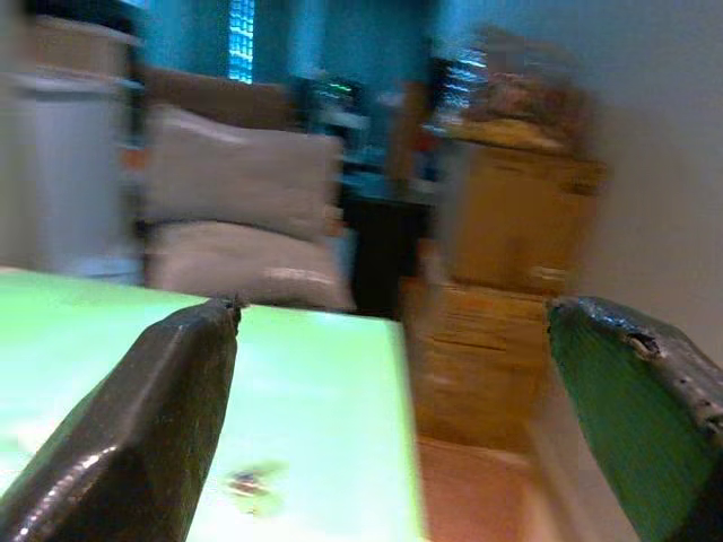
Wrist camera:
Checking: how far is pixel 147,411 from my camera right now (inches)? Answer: It's 2.4 inches away.
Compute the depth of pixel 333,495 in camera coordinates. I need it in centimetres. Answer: Somewhere near 36.6 centimetres.
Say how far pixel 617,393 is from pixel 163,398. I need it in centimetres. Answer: ~7.3 centimetres
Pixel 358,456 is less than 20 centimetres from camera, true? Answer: no
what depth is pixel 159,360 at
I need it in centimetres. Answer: Its depth is about 6.9 centimetres.
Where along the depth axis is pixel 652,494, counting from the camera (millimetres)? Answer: Depth: 70 millimetres.
